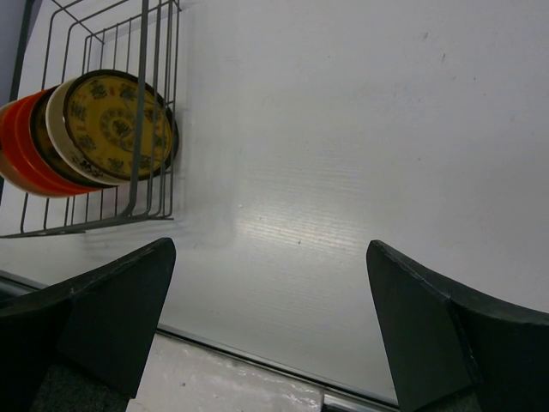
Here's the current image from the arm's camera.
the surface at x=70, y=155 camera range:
0.392 m
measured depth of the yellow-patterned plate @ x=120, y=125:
0.438 m
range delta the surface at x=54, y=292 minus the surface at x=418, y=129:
-0.277 m
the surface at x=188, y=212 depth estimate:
0.460 m
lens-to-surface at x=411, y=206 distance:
0.352 m
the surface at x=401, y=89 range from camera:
0.380 m
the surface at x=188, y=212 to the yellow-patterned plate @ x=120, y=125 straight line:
0.144 m
